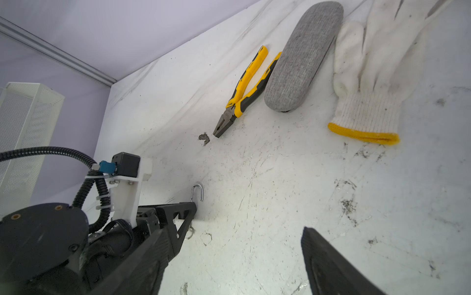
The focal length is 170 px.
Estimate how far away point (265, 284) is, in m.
0.217
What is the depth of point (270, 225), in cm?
23.2
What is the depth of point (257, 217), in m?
0.244
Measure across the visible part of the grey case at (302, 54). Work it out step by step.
True size ≈ 5.9 cm
Edge pixels: (285, 45), (320, 64)
Size in the image = √((320 - 285)² + (64 - 45)²) = 40 px
